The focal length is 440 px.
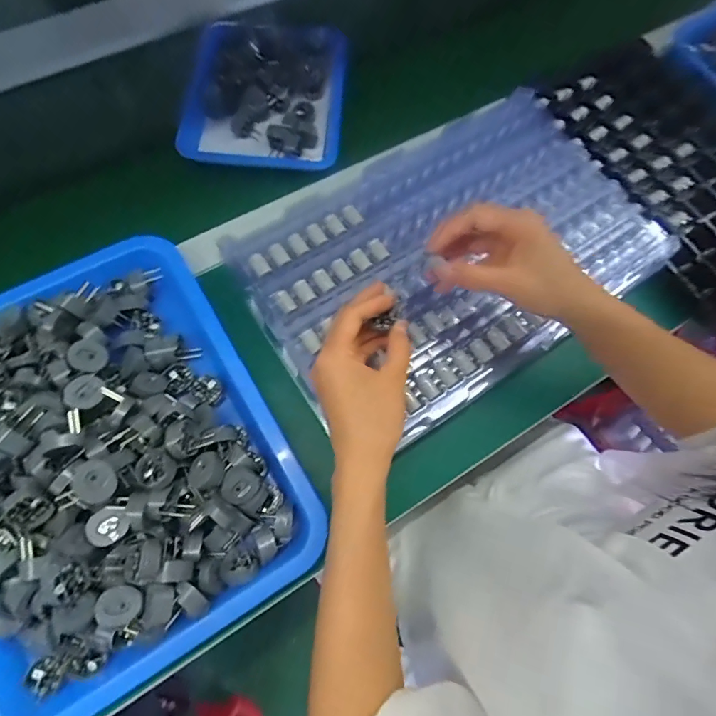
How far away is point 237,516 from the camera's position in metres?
0.344

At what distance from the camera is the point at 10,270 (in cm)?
98.4

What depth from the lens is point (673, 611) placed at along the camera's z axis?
0.177 metres

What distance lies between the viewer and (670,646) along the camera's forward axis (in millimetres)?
168

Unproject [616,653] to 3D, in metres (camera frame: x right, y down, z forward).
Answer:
(0.105, 0.120, 0.179)

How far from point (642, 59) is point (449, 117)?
0.396 m

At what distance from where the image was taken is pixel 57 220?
0.948m

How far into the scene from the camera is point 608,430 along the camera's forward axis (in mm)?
615

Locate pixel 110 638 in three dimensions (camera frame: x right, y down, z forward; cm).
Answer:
(-17.1, 19.4, 30.6)

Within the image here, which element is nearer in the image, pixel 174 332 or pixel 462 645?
pixel 462 645

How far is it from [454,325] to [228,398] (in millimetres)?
215

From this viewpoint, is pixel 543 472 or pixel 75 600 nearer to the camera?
pixel 75 600

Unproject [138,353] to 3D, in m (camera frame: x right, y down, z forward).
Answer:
(-0.191, -0.004, 0.384)

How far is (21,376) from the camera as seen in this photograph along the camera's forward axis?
0.347 metres

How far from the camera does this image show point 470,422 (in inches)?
16.16

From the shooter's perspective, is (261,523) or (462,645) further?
(261,523)

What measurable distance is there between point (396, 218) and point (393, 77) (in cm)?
48.4

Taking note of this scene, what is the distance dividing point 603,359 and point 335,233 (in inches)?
9.95

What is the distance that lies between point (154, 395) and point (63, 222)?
816 millimetres

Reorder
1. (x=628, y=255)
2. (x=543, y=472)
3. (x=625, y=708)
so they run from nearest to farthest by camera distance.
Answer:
1. (x=625, y=708)
2. (x=628, y=255)
3. (x=543, y=472)

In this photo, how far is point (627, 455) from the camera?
463 mm

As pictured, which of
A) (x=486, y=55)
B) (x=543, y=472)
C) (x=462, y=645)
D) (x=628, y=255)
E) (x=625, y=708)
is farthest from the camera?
(x=486, y=55)

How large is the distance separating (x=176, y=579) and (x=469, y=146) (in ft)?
1.550
